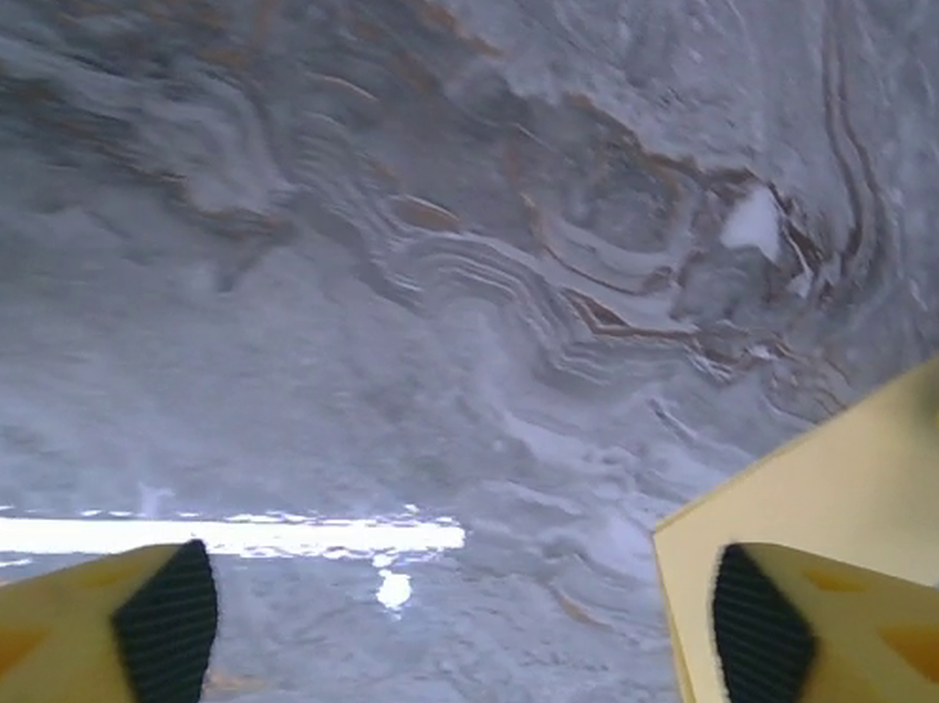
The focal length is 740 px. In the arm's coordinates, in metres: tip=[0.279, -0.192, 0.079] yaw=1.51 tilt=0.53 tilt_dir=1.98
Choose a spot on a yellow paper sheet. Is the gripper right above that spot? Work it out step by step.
Yellow paper sheet: at (866, 492)
Where the gripper would land: (312, 415)
Gap right in the image: about 0.185 m
Gap up in the image: about -0.060 m
Image right, in the arm's axes = (cos(yaw), sin(yaw)) = (cos(1.51), sin(1.51)) = (0.061, 0.998)
Image up, in the arm's axes = (-sin(yaw), cos(yaw)) = (-0.998, 0.061)
Move = gap right * image right + gap up * image up = 0.185 * (0.061, 0.998) + (-0.060) * (-0.998, 0.061) = (0.071, 0.181) m
New position = tip + move = (0.279, -0.192) + (0.071, 0.181) = (0.350, -0.011) m
Length of the move = sqrt(0.071^2 + 0.181^2) = 0.194 m
Lined up (within 0.02 m)? 0.194 >= 0.02, so no
